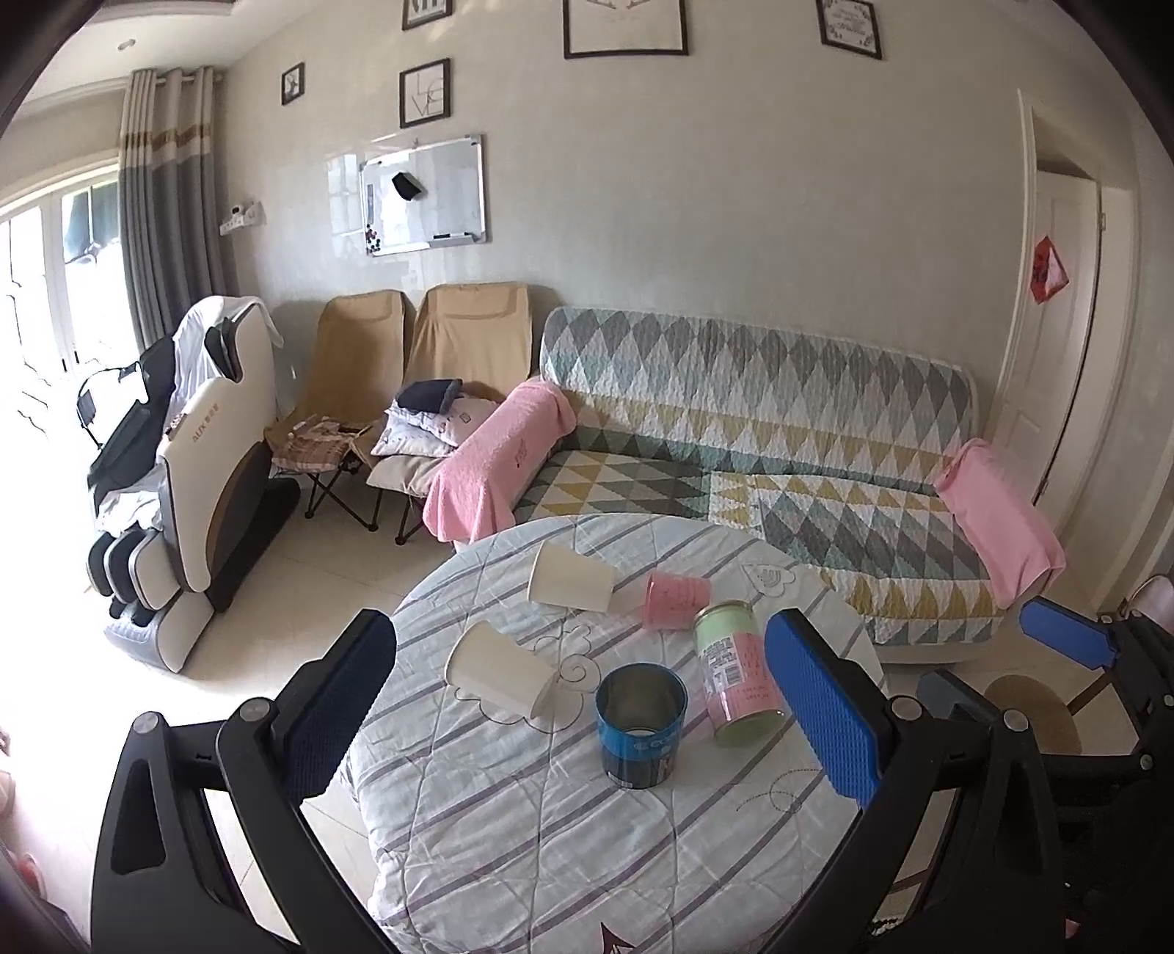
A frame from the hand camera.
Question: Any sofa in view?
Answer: Yes

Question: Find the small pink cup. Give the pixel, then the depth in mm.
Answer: (676, 602), 442 mm

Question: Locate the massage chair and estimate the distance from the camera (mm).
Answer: (199, 470), 1145 mm

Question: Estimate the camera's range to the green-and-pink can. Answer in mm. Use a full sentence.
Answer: The range from the camera to the green-and-pink can is 351 mm.

